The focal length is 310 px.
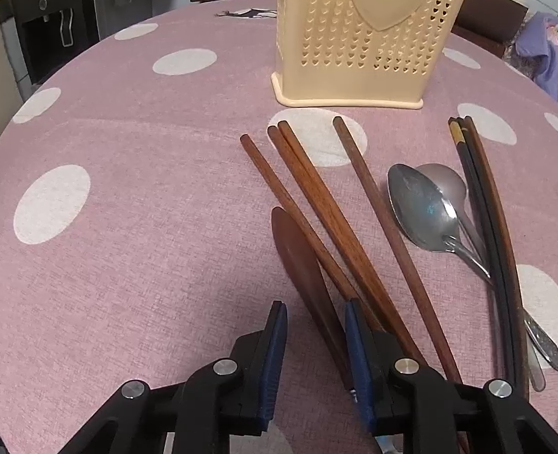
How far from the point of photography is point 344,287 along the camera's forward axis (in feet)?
0.460

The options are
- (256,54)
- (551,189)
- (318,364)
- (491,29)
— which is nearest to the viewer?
(318,364)

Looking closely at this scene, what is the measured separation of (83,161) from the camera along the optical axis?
195 mm

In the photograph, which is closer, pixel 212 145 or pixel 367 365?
pixel 367 365

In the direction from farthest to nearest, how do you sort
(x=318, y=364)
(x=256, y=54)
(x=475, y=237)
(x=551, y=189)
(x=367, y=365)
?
(x=256, y=54) → (x=551, y=189) → (x=475, y=237) → (x=318, y=364) → (x=367, y=365)

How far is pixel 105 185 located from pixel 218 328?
4.88 inches

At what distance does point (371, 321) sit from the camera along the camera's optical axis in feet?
0.422

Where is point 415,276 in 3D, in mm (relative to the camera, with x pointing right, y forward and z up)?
(68, 144, -25)

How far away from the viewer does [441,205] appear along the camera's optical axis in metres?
0.154

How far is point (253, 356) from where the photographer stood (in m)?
0.081

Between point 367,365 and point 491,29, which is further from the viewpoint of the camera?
point 491,29

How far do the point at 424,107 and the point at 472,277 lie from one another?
17.5cm

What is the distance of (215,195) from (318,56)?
127mm

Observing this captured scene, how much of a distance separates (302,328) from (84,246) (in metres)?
0.130

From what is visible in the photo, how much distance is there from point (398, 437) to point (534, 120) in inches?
15.45

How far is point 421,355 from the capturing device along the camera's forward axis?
0.119m

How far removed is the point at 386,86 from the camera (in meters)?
0.227

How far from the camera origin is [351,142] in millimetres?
201

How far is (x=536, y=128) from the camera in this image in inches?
10.23

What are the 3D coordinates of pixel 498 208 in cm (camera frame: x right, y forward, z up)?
(14.3, 16.6, 1.3)

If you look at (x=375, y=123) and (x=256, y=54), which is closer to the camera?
(x=375, y=123)

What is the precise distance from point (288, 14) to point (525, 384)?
0.263 m

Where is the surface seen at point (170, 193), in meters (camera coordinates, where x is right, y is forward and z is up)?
(-0.065, 0.176, 0.020)
